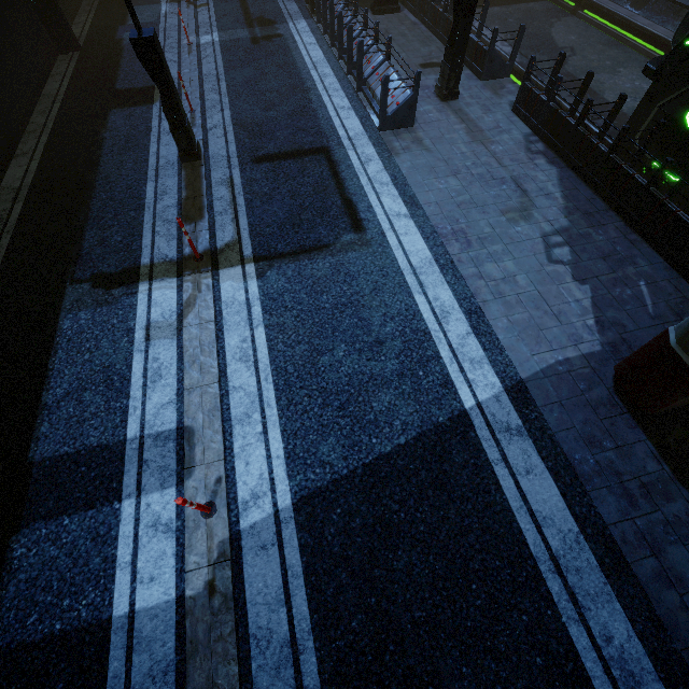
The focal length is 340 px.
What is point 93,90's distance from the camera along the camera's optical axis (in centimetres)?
1102

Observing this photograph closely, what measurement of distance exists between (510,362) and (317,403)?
3.24 m

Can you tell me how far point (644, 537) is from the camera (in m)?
4.34

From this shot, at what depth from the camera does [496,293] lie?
6434 millimetres

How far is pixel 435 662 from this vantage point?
148 inches

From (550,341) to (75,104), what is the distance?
47.9ft

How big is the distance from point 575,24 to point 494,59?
1054 cm

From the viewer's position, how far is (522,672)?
3709 mm

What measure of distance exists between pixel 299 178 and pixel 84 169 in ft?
18.2

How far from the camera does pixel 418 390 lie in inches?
214

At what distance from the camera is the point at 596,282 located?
653 centimetres

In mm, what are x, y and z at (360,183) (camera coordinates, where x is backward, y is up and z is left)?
(-8258, 3858, -374)

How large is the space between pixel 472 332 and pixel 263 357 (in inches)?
142

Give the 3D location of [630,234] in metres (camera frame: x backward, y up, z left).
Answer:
(-7.20, 2.31, -5.97)

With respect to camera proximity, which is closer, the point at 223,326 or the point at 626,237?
the point at 223,326

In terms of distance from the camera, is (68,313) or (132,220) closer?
(68,313)

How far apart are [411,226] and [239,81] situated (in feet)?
28.3

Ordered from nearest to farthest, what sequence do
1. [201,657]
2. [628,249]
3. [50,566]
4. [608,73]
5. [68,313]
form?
[201,657], [50,566], [68,313], [628,249], [608,73]

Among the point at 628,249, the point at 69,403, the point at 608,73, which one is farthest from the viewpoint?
the point at 608,73

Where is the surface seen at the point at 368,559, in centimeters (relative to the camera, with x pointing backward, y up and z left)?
(-427, -266, -30)

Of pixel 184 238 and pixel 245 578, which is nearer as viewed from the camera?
pixel 245 578

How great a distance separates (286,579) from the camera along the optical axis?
418 cm

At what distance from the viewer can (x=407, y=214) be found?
7637mm
